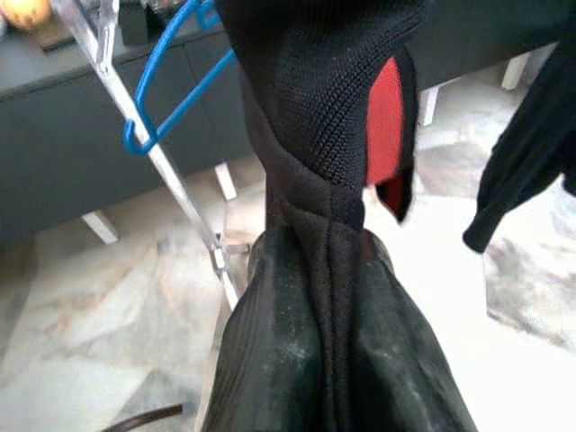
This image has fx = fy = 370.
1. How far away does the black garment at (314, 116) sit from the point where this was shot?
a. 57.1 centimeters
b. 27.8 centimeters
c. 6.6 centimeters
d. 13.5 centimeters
c.
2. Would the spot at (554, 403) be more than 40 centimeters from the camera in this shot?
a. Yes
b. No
a.
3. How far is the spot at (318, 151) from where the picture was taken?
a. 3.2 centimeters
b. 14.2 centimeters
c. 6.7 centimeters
c.
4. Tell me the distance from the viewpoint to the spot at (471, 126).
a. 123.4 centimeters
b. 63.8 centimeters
a.
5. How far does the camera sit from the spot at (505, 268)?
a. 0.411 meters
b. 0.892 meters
b.
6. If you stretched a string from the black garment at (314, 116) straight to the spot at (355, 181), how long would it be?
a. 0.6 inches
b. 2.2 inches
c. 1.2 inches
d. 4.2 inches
a.
